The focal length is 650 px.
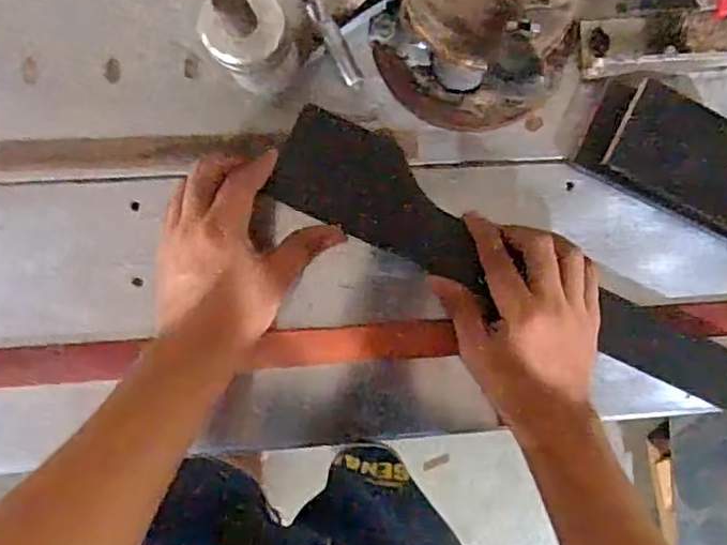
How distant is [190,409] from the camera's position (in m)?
0.458

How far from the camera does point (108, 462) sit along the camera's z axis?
0.425 m

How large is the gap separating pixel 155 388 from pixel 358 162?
22.2 cm

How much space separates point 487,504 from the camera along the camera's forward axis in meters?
1.266

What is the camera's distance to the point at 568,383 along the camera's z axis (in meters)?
0.470

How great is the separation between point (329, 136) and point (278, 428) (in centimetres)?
24.1

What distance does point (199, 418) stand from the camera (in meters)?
0.461

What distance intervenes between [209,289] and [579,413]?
11.03 inches

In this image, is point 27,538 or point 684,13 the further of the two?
point 684,13

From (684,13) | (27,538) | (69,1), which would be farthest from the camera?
(69,1)

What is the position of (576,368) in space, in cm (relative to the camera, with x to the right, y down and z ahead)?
(16.0, 7.1, 47.4)

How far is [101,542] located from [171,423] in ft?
0.249

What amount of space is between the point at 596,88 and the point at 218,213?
313 mm

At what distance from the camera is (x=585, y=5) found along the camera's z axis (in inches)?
19.98

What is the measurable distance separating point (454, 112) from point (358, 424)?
268 millimetres

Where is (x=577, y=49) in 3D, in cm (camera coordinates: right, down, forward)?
(18.1, -18.7, 51.5)

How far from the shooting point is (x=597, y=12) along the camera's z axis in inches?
19.85

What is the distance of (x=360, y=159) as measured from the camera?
1.733 feet

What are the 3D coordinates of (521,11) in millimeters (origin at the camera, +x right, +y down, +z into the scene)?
(96, -158, 373)

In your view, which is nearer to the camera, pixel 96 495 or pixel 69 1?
pixel 96 495

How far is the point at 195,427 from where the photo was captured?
1.512ft

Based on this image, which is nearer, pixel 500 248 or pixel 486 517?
pixel 500 248

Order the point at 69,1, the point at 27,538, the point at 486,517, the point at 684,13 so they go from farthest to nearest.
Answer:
1. the point at 486,517
2. the point at 69,1
3. the point at 684,13
4. the point at 27,538
